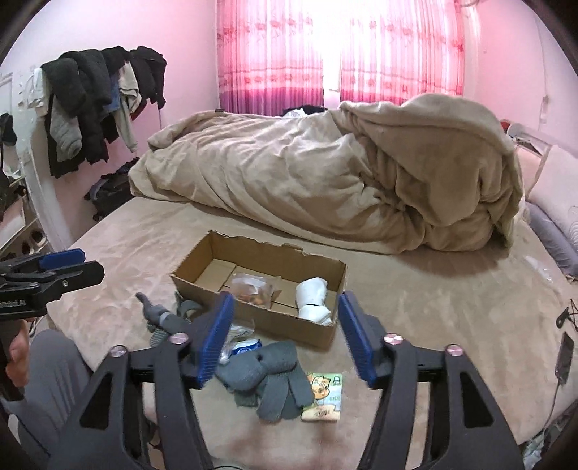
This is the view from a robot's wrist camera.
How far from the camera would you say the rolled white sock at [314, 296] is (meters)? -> 0.32 m.
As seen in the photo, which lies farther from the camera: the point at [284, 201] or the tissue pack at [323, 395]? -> The point at [284, 201].
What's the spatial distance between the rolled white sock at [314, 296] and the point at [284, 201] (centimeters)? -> 24 cm.
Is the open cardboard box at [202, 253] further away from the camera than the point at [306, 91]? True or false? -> False.
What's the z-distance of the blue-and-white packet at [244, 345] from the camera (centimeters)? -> 28 cm.
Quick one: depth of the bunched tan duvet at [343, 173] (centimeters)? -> 43 cm.
